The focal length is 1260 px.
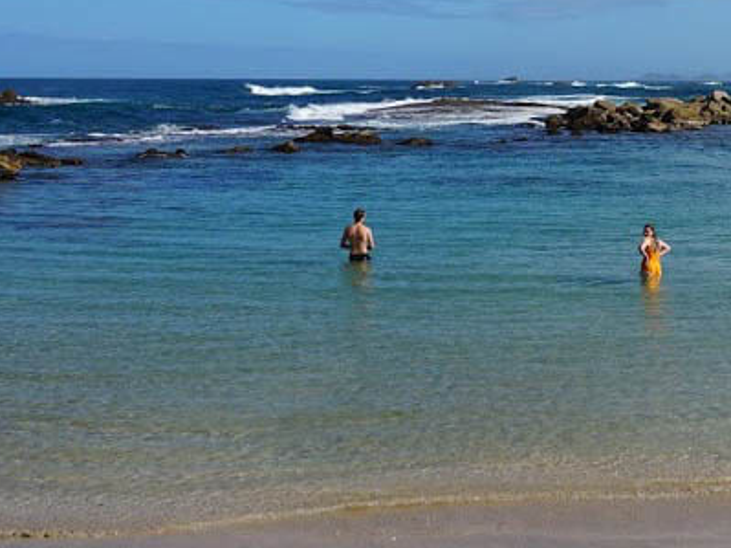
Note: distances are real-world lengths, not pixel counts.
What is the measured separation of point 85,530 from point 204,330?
18.8 feet

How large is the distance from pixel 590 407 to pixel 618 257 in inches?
335

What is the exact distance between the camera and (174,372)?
11.4 m

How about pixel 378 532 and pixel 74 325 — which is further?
pixel 74 325

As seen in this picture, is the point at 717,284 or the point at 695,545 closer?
the point at 695,545

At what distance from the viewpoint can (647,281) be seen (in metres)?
15.3

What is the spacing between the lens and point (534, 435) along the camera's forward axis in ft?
29.4

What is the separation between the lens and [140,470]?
873 cm

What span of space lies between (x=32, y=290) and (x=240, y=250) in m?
4.14

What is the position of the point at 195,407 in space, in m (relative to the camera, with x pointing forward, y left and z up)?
(10.20, 1.25, -1.01)

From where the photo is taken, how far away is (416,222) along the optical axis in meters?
23.2

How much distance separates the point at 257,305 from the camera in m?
14.9

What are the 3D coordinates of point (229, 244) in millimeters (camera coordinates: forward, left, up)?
(20672, 2050, 483)

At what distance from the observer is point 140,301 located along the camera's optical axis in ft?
50.2

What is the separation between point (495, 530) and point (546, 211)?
17.7 metres

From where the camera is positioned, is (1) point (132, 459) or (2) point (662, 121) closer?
(1) point (132, 459)

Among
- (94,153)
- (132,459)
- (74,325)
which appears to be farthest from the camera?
(94,153)

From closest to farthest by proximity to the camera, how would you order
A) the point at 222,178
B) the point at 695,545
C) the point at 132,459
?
1. the point at 695,545
2. the point at 132,459
3. the point at 222,178

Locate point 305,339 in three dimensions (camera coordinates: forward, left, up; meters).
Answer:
(12.65, 0.54, -0.63)

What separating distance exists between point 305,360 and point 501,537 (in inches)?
191

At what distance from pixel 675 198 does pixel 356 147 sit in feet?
72.1

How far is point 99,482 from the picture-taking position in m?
8.52

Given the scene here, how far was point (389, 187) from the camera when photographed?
1220 inches
